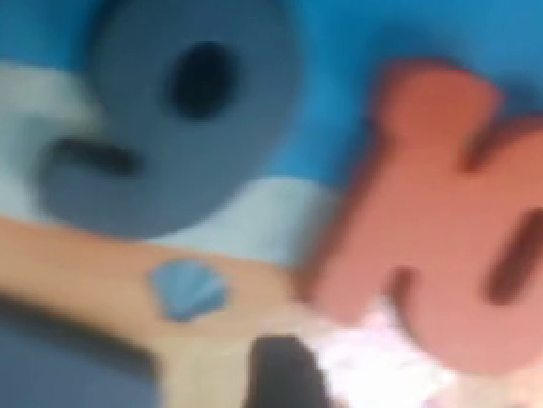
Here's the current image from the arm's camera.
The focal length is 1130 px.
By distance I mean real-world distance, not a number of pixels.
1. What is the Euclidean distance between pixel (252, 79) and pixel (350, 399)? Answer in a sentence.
The real-world distance between pixel (252, 79) and pixel (350, 399) is approximately 0.055 m.
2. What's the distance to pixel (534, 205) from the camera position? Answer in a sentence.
In this image, the depth of pixel (534, 205) is roughly 0.165 m.
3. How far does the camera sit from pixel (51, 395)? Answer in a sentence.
The depth of pixel (51, 395) is 0.158 m.
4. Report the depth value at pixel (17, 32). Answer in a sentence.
Pixel (17, 32) lies at roughly 0.147 m from the camera.
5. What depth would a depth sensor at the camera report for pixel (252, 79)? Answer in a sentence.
From where the picture was taken, pixel (252, 79) is about 0.150 m away.
